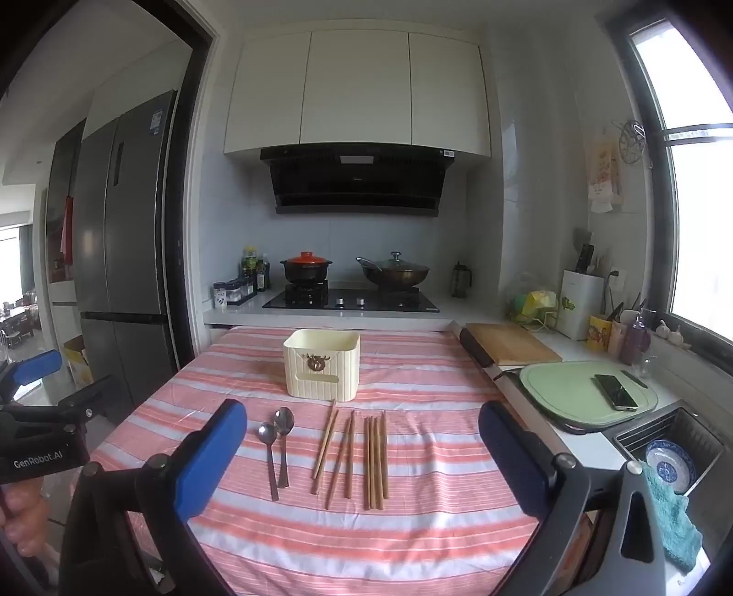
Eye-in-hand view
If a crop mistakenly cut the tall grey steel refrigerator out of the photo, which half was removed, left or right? left
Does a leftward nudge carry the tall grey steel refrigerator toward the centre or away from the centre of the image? away from the centre
